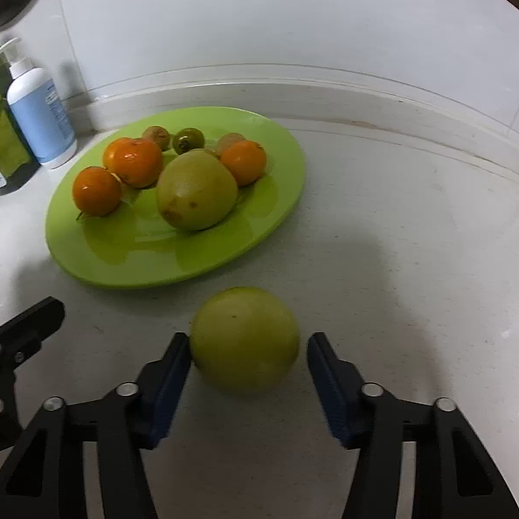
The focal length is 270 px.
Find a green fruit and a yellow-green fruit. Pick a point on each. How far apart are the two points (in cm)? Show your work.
Green fruit: pixel (244, 334), depth ≈ 9.9 cm
Yellow-green fruit: pixel (196, 190), depth ≈ 14.1 cm
Offset across the image ≈ 7.3 cm
Depth offset = 14.1 - 9.9 = 4.2 cm
Straight-line distance = √(offset across the image² + depth offset²) = √(7.3² + 4.2²) = 8.4 cm
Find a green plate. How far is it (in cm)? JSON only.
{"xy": [131, 246], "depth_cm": 16.9}
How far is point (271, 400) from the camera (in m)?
0.12
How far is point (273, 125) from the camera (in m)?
0.22
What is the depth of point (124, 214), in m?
0.19
